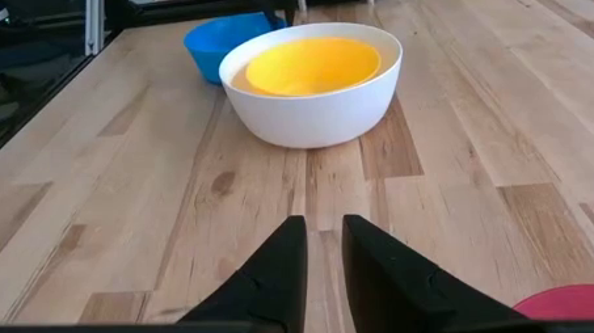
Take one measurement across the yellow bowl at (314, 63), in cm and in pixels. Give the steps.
Real size ≈ 12.2 cm
Opposite edges: (244, 72), (380, 60)
Size in the image = √((380 - 244)² + (72 - 60)²) = 137 px
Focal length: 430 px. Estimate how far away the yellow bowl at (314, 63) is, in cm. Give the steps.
Distance = focal length · real size / size in the image = 430 · 12.2 / 137 = 38.3 cm
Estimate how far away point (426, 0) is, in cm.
63.3
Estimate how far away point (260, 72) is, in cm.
40.1
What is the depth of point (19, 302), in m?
0.265
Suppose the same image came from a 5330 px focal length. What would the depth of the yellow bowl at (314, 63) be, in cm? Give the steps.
Distance = focal length · real size / size in the image = 5330 · 12.2 / 137 = 474.6 cm
